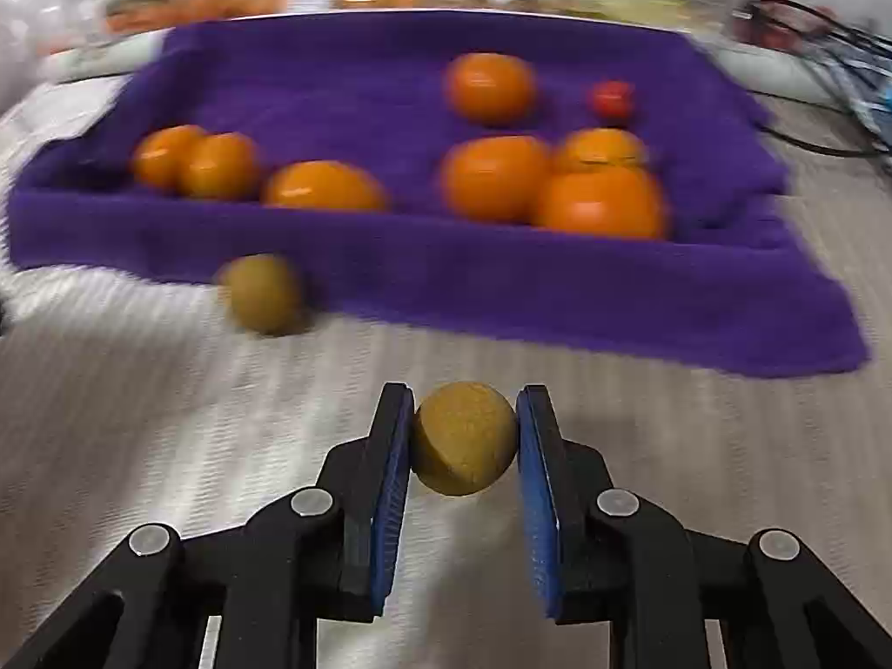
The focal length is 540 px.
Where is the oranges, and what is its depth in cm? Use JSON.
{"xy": [499, 178], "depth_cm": 19.0}
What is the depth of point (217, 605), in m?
0.06
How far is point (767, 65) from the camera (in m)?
0.30
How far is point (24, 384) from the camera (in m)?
0.16
